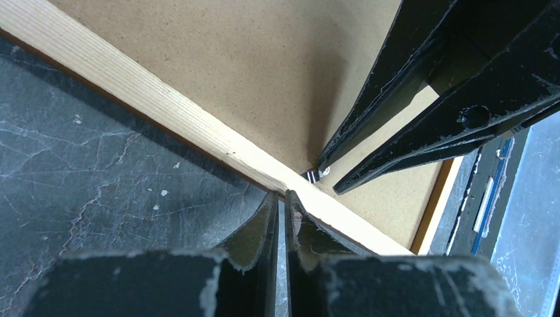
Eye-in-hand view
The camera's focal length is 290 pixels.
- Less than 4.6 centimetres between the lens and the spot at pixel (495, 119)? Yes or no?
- No
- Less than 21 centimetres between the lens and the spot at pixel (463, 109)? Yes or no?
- Yes
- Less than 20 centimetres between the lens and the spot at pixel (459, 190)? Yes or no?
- No
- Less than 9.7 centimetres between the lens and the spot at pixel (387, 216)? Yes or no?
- No
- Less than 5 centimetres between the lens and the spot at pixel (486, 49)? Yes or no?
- No
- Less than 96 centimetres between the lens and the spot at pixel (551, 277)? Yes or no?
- Yes
